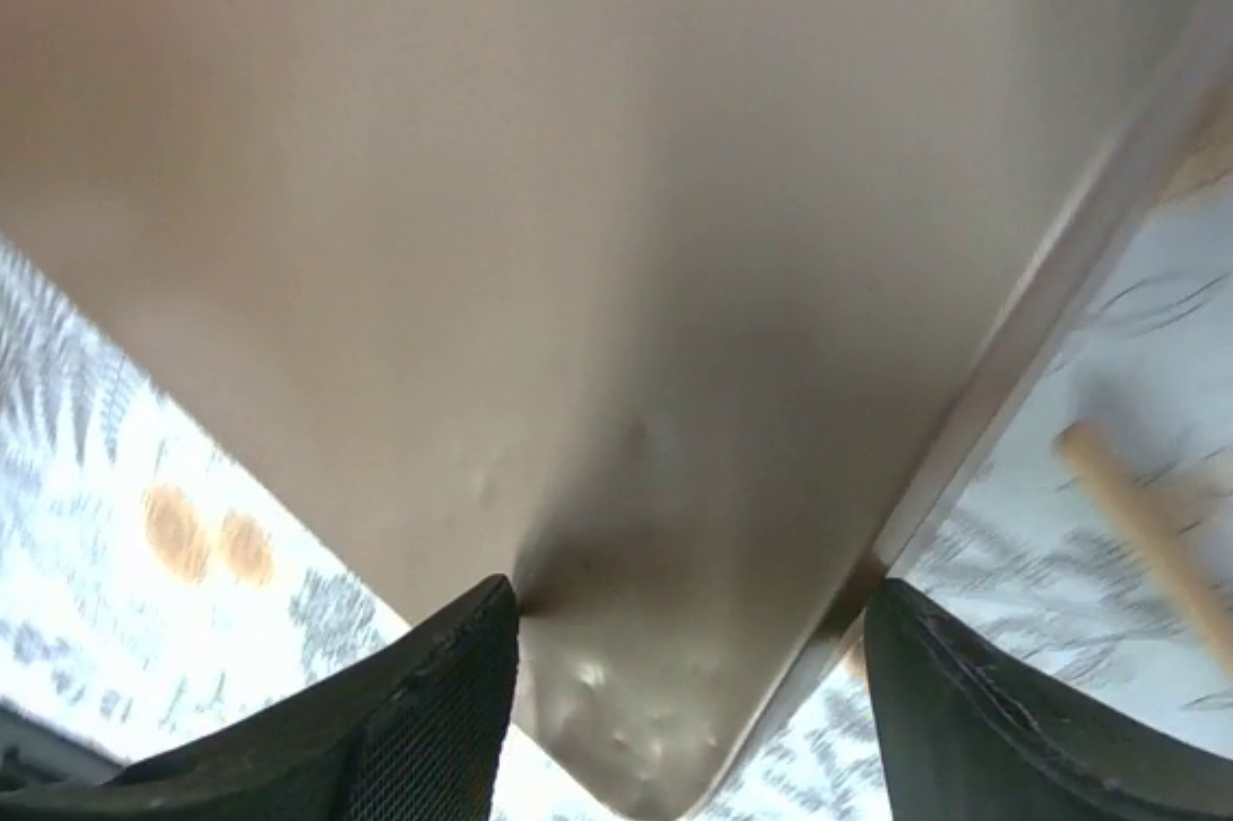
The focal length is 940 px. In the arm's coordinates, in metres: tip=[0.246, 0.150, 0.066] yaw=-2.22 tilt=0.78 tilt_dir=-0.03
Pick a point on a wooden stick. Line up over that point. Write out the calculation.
Wooden stick: pixel (1108, 485)
Where the gripper would land: (694, 595)
Offset right in the image ≈ 0.052 m
Offset up in the image ≈ 0.011 m
Image right, in the arm's axes = (cos(yaw), sin(yaw)) = (cos(-2.22), sin(-2.22)) = (-0.605, -0.797)
Image up, in the arm's axes = (-sin(yaw), cos(yaw)) = (0.797, -0.605)
Move = offset right × image right + offset up × image up = 0.052 × (-0.605, -0.797) + 0.011 × (0.797, -0.605) = (-0.023, -0.048) m
New position = tip + move = (0.246, 0.150) + (-0.023, -0.048) = (0.223, 0.102) m
Distance to move = √((-0.023)² + (-0.048)²) = 0.053 m
Lined up to begin with (within 0.02 m)? 0.053 ≥ 0.02, so no
